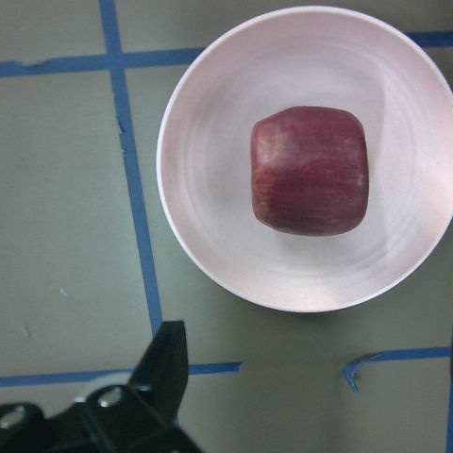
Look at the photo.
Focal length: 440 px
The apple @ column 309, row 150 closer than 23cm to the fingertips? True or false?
true
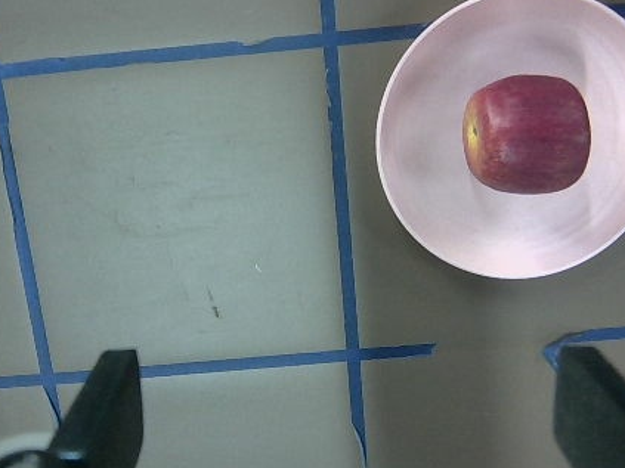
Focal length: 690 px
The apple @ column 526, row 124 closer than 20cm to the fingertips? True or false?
false
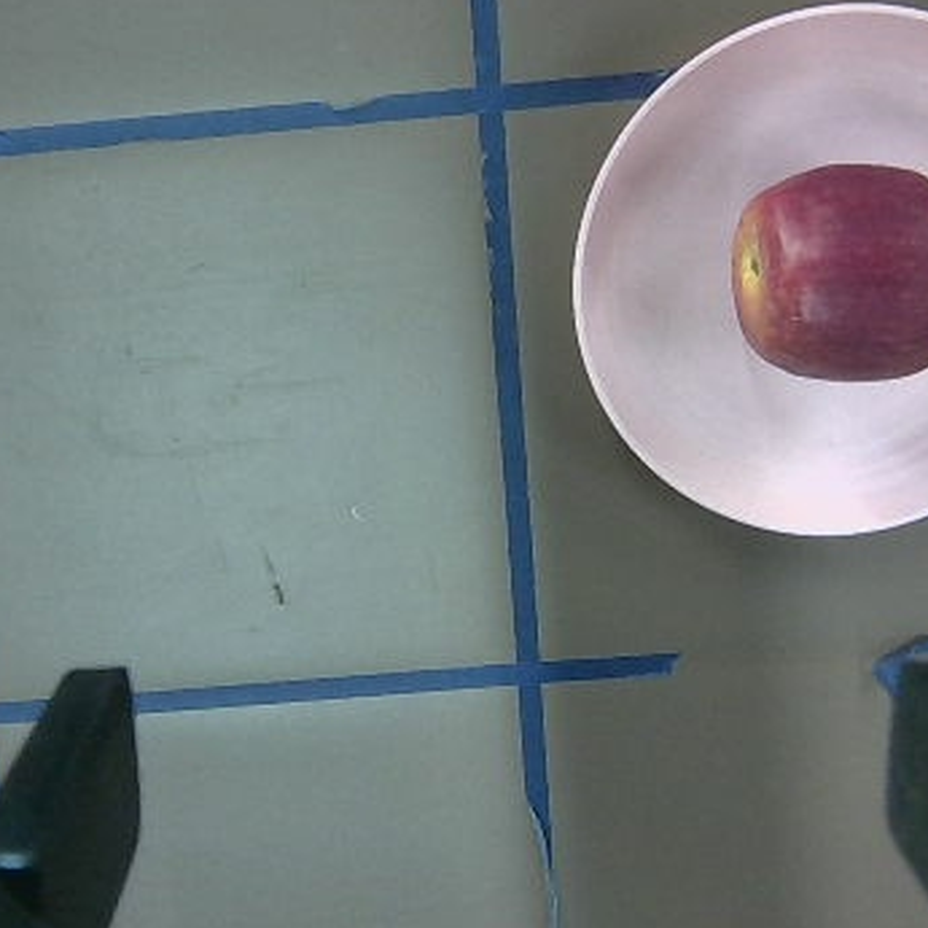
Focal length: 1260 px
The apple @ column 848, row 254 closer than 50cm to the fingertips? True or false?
true
